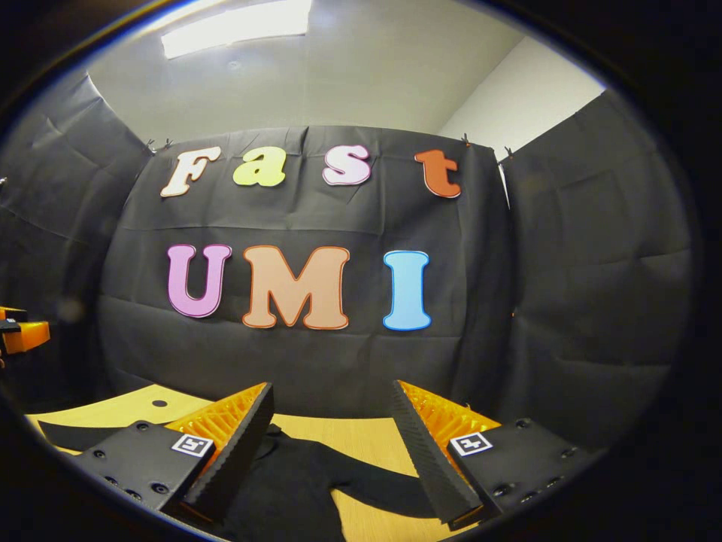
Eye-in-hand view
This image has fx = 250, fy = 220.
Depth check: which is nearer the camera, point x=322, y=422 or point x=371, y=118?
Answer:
point x=322, y=422
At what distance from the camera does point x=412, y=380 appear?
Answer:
0.797m
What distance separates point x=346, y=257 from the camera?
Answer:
0.872m
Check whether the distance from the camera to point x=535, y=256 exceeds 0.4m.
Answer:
yes
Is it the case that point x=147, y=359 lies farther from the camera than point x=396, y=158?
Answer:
no
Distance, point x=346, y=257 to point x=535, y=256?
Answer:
0.812m
